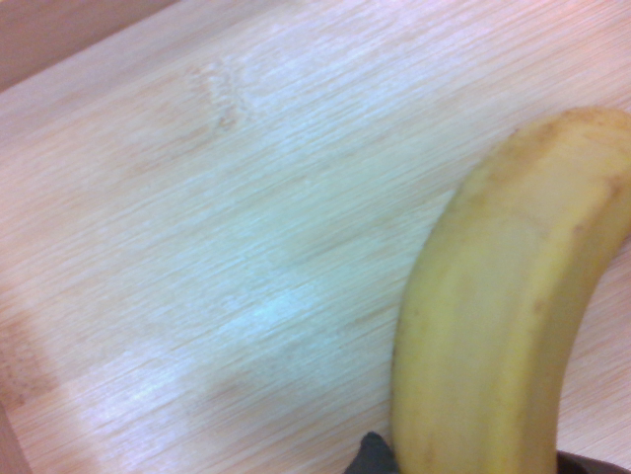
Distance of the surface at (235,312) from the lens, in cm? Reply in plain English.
Relative to the camera, the surface at (235,312) sits at a depth of 12.5cm.
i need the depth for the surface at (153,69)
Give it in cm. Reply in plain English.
The estimated depth of the surface at (153,69) from the camera is 12.6cm.
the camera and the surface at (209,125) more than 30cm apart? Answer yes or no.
no
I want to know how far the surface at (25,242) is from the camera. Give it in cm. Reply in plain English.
The surface at (25,242) sits 12.7cm from the camera.
